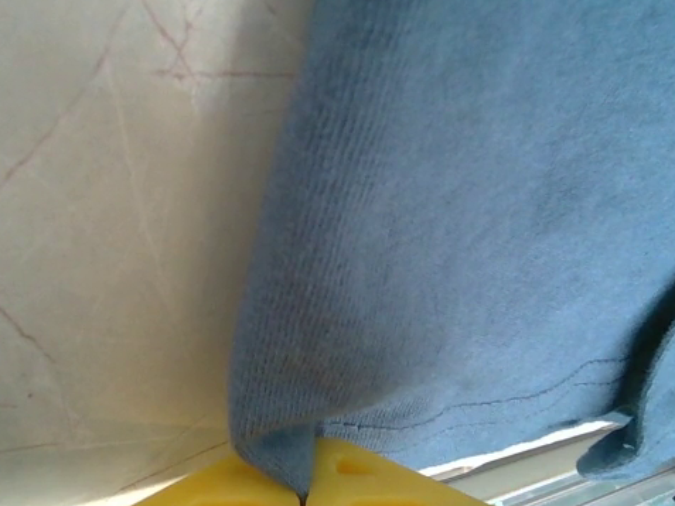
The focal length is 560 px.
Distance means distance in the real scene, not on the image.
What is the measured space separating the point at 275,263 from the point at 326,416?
0.104 feet

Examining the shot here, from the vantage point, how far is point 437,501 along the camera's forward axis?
0.07 metres

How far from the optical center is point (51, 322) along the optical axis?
0.06 m

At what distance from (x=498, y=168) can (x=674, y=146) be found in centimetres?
3.5

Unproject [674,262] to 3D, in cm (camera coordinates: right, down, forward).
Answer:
(6.6, 0.2, 11.3)

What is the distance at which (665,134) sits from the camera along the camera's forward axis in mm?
86

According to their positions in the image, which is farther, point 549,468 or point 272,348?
point 549,468

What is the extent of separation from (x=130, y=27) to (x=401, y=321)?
5.4cm

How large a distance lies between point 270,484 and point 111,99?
0.171ft

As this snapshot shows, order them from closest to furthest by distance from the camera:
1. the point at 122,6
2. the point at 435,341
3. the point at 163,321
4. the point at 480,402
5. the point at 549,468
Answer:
1. the point at 122,6
2. the point at 163,321
3. the point at 435,341
4. the point at 480,402
5. the point at 549,468

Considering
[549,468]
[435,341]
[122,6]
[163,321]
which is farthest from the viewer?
[549,468]

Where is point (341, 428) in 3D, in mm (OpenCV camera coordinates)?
(1, 30, 95)

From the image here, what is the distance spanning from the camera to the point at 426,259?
0.08 metres

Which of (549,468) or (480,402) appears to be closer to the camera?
(480,402)

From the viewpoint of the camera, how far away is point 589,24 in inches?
2.62

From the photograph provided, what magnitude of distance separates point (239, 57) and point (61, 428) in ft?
0.18

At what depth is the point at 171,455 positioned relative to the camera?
3.40 inches

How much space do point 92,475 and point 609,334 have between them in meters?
0.10

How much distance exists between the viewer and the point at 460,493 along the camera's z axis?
2.81 inches

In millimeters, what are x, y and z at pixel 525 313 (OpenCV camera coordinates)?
(33, 11, 99)

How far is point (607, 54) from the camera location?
0.07 meters

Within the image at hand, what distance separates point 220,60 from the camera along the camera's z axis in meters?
0.05
